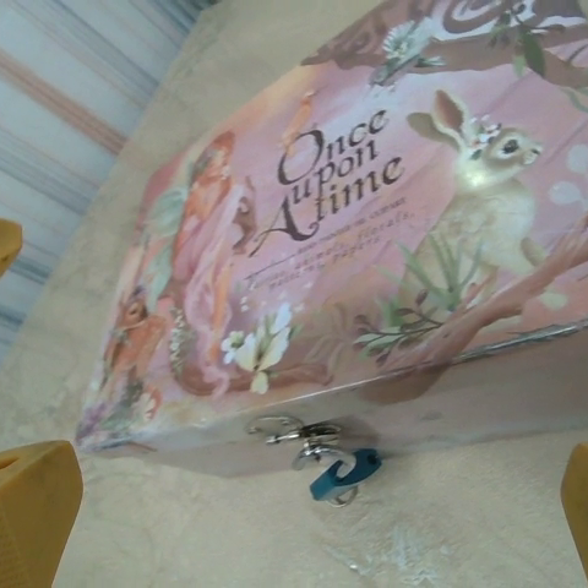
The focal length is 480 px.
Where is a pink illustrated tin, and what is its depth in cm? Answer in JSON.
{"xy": [393, 234], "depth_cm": 15.0}
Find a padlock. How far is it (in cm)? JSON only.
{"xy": [343, 473], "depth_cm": 18.8}
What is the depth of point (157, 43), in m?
0.744
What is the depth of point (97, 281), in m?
0.527
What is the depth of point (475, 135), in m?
0.146
